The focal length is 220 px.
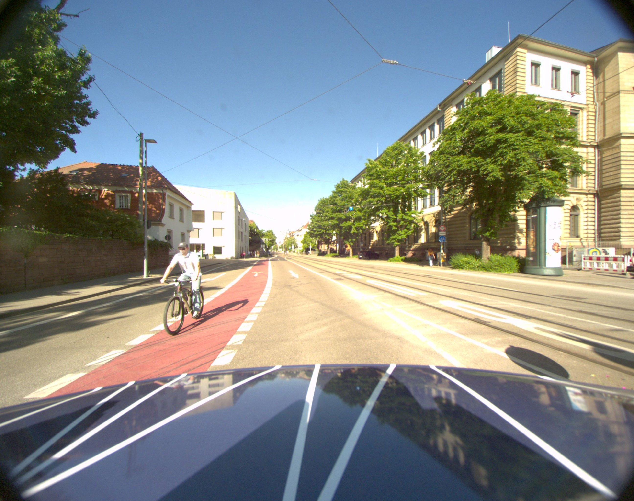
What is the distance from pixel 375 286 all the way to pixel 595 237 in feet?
86.0

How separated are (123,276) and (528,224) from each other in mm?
26019

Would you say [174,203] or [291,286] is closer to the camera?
[291,286]

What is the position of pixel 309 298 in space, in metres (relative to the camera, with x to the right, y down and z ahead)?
(-0.30, 1.63, 8.04)

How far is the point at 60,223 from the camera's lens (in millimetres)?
11877

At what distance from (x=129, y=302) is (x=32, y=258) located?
5.51 m

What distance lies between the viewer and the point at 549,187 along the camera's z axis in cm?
1213

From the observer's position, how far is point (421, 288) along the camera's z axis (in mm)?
9434

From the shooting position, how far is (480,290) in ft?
29.2

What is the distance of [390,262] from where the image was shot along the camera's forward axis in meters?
27.4

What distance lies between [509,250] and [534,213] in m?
7.99

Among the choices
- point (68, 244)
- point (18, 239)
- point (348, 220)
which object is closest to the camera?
point (18, 239)

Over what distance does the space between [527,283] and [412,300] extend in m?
8.51

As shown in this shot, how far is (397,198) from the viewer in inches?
987

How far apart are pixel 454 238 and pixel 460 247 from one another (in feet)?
5.33

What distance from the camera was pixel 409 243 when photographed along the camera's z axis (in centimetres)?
3511

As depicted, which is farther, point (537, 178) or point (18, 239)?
point (537, 178)

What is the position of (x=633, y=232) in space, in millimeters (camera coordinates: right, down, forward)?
(27644, -1763, 19518)

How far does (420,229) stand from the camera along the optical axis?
3205 centimetres

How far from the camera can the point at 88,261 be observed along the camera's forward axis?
1233 centimetres

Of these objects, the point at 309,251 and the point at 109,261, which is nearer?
the point at 109,261

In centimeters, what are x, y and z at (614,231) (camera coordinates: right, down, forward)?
(2630, -192, 1975)

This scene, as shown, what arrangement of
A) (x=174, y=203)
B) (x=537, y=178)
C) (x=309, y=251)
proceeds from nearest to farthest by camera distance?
1. (x=537, y=178)
2. (x=174, y=203)
3. (x=309, y=251)
